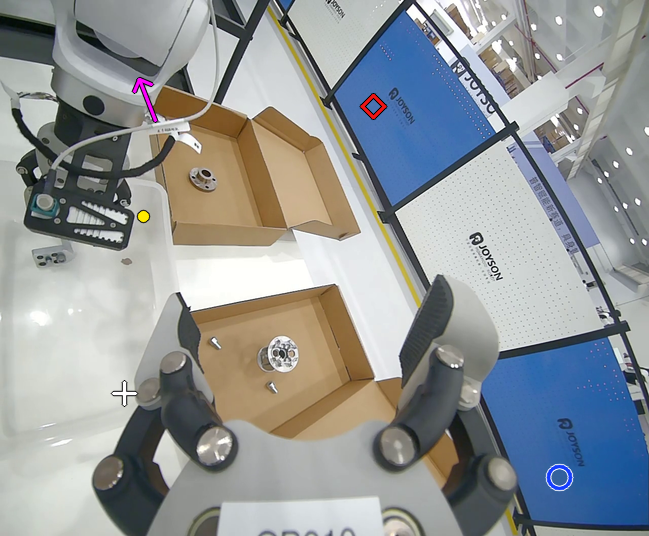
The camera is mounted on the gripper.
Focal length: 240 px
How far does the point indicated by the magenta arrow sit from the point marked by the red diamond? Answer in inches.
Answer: 98
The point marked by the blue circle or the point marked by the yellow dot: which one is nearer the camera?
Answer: point marked by the yellow dot
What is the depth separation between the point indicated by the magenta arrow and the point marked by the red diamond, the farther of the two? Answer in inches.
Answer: 78
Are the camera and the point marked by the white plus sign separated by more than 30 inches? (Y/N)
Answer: N
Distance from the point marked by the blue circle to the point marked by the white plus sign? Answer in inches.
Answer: 102
